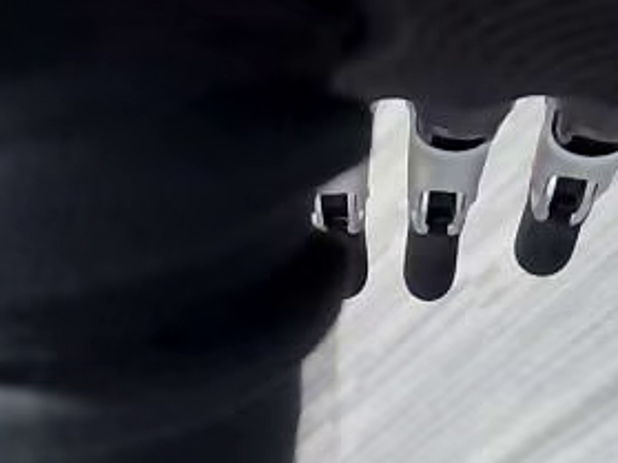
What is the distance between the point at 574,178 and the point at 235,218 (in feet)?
0.32

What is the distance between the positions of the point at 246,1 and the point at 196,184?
0.047 feet

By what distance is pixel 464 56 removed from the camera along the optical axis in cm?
7.2

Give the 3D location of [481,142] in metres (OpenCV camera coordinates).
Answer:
(0.038, -0.019, 0.152)

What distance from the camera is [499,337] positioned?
2.840 feet

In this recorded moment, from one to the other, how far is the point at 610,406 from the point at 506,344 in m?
0.18

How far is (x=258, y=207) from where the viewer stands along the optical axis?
0.193 ft

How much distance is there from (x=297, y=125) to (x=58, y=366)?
0.096ft

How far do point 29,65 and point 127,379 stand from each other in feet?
0.09

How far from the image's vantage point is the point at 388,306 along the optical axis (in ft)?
3.61

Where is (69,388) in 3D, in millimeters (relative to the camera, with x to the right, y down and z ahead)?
(-21, 14, 57)

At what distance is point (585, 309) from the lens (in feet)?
2.55

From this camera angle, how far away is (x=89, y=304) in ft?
0.18

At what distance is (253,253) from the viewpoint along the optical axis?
0.06 metres

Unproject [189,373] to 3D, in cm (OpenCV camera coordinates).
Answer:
(-1.1, 1.3, 5.9)

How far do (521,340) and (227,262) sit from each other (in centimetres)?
83.5

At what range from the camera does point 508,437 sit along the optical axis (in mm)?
772

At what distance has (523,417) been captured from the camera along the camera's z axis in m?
0.77
